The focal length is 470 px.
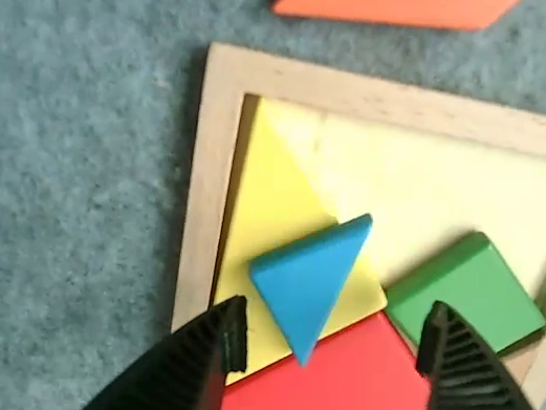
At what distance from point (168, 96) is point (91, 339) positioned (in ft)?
0.261

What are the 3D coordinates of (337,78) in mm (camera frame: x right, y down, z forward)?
(15, -30, 113)

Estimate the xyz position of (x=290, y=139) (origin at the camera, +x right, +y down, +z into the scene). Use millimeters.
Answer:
(5, -17, 122)

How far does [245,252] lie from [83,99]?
0.057m

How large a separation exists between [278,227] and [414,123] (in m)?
0.043

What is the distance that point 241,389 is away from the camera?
5.64 inches

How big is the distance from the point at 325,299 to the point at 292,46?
63 mm

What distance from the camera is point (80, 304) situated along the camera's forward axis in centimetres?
14.3

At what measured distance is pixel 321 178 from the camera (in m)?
0.127

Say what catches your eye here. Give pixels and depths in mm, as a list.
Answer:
- yellow triangle (276, 217): 124 mm
- blue triangle (311, 276): 118 mm
- square wooden tray (215, 192): 122 mm
- red triangle (340, 385): 143 mm
- green square (467, 290): 130 mm

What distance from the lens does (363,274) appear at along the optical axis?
12.8 cm

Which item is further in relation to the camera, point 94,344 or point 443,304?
point 94,344

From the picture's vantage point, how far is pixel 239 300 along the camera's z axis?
11.9 centimetres

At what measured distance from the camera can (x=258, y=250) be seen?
4.99 inches

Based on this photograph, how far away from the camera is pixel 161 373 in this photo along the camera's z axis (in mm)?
92

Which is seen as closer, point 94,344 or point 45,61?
point 45,61

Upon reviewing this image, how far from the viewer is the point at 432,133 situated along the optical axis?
0.400 feet
